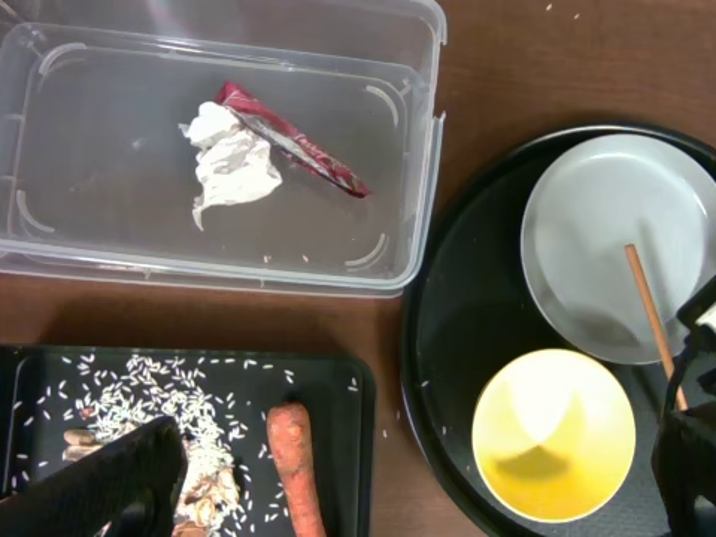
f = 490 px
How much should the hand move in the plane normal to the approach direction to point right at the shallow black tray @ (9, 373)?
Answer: left 29.2 cm, then down 14.3 cm
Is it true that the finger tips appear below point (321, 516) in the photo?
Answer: nope
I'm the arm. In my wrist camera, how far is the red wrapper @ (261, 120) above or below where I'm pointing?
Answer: up 1.5 cm
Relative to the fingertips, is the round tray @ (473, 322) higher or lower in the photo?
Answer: higher
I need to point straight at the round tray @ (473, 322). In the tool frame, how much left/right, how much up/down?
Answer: right 4.1 cm, then down 13.8 cm
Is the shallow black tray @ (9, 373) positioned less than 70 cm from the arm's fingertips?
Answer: yep
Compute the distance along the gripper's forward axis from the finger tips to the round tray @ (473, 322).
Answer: 26.0 cm
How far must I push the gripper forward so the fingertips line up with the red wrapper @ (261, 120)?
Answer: 29.2 cm
